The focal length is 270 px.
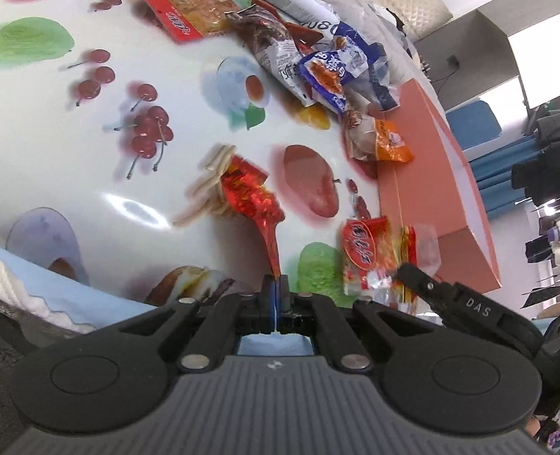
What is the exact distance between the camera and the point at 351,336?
0.07m

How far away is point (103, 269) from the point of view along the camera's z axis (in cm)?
12.6

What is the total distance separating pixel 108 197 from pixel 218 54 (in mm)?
211

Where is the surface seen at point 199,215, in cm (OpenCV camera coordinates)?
(-5.5, -0.8, 17.8)

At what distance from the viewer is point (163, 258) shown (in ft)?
0.50

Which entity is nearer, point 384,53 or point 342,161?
point 342,161

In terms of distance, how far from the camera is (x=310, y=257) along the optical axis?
23.9cm

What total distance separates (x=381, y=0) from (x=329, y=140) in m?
1.79

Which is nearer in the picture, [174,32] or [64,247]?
[64,247]

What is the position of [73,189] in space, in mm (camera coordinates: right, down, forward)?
(-119, -21, 122)

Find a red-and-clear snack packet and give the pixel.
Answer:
[370,254]

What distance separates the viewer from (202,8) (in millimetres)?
253

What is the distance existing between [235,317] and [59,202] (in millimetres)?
120

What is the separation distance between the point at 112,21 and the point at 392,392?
0.32 metres

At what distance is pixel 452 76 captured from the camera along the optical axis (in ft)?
5.29

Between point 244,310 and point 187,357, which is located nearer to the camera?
point 187,357

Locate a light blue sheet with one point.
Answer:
(59, 299)

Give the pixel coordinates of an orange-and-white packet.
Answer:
[381, 141]

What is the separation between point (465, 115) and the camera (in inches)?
59.39

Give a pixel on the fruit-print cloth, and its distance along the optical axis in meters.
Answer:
(59, 143), 0.119 meters

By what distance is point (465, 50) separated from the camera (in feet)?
4.74

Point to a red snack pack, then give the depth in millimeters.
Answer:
[189,12], 239 millimeters

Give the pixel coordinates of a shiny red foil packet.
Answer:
[253, 197]
